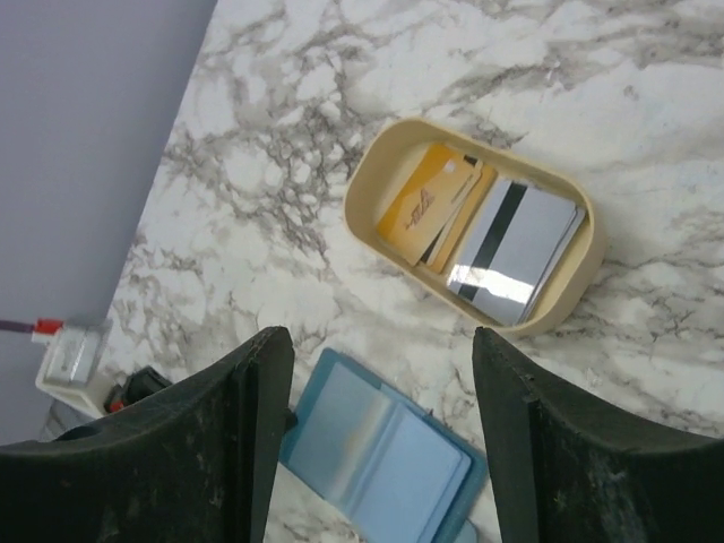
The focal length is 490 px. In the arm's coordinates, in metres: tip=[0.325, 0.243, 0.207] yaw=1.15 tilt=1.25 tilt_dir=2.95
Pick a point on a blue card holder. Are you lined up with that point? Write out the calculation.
Blue card holder: at (379, 458)
Spot straight below the gripper: (569, 382)
Error right in the picture ~ -0.146 m
Error up in the picture ~ -0.048 m
Picture right, in the arm's axes = (cos(yaw), sin(yaw)) = (cos(1.15), sin(1.15)) = (0.408, 0.913)
Picture up, in the arm's axes = (-sin(yaw), cos(yaw)) = (-0.913, 0.408)
Move = error right * picture right + error up * picture up = -0.146 * (0.408, 0.913) + (-0.048) * (-0.913, 0.408) = (-0.016, -0.153) m
Goal = tip + move = (0.325, 0.243) + (-0.016, -0.153) = (0.309, 0.090) m
Distance to move = sqrt((-0.016)**2 + (-0.153)**2) = 0.154 m
Lined up (within 0.02 m)? 0.154 >= 0.02, so no
